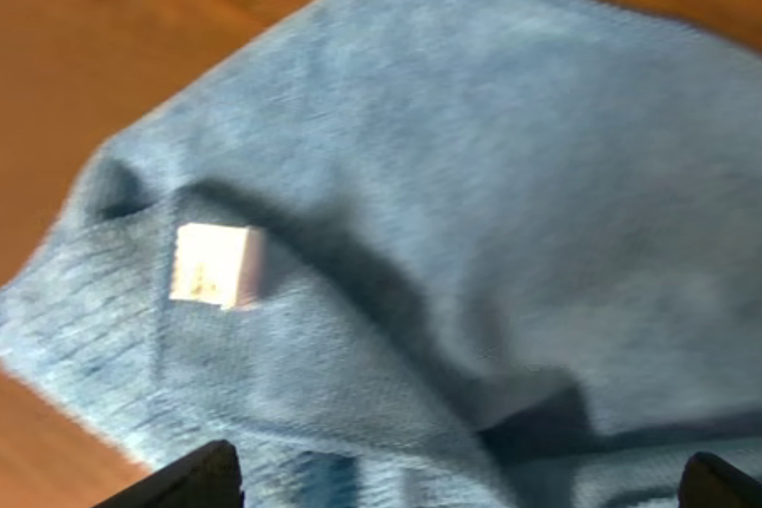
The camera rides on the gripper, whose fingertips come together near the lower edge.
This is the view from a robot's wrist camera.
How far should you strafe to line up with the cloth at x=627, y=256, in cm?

Roughly 4.6 cm right.

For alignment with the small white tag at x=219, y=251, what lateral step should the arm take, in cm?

6.5 cm left.

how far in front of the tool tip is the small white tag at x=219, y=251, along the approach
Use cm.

About 6.6 cm along the axis.

